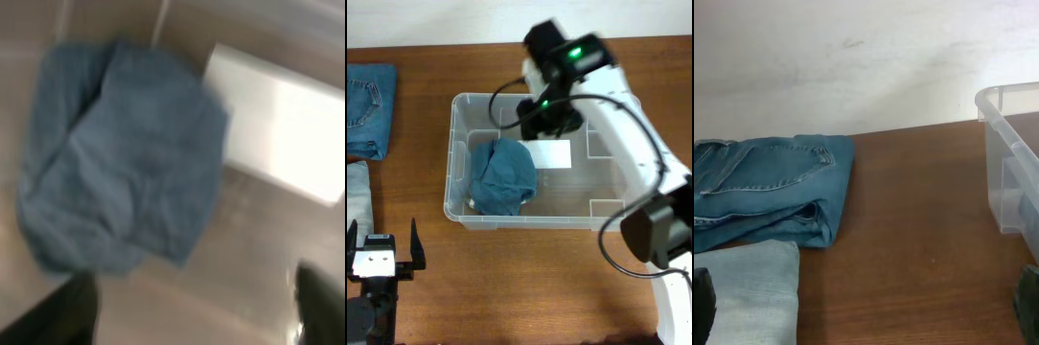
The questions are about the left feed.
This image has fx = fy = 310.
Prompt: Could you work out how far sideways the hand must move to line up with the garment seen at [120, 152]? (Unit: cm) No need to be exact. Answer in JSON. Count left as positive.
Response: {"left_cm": 4}

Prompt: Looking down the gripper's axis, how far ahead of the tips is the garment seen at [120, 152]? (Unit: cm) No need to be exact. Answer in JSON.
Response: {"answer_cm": 12}

